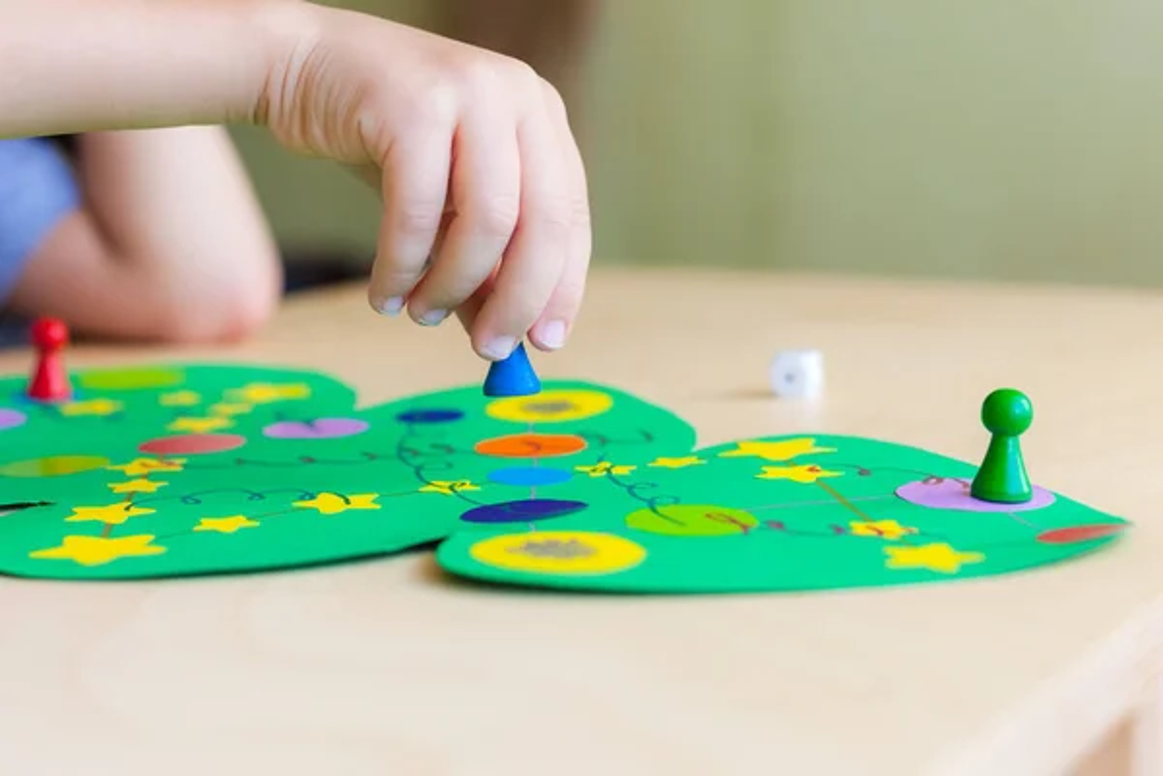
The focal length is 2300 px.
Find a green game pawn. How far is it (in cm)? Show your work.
Location: (1005, 449)
Opposite edges: (1001, 503), (1008, 388)
Size in pixels = sqrt((1008 - 1001)^2 + (503 - 388)^2) = 115 px
Actual size ≈ 2.5 cm
Depth = focal length * actual size / size in pixels = 2300 * 2.5 / 115 = 50.0 cm
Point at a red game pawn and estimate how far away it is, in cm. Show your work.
Location: (49, 361)
Opposite edges: (49, 319), (51, 400)
Size in pixels = sqrt((51 - 49)^2 + (400 - 319)^2) = 81 px
Actual size ≈ 2.4 cm
Depth = focal length * actual size / size in pixels = 2300 * 2.4 / 81 = 68.1 cm
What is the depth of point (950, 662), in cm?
42.5
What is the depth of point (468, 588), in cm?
47.0
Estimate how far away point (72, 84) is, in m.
0.56
